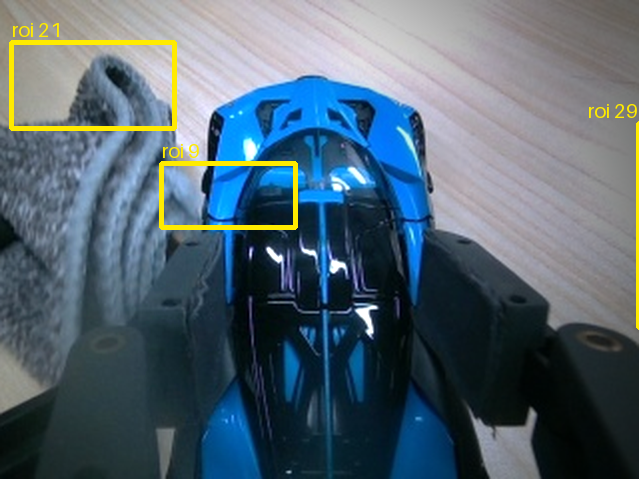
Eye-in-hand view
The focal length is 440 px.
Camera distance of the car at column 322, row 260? approx. 10.1 cm
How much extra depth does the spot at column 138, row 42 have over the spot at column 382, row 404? approx. 8.7 cm
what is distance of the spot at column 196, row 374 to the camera approx. 6.8 cm
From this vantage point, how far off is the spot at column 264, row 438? approx. 9.2 cm
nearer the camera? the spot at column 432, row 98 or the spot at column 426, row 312 the spot at column 426, row 312
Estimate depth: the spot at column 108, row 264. approx. 9.3 cm
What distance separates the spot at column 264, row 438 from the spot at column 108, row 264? approx. 5.1 cm
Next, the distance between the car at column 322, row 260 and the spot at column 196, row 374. approx. 4.2 cm
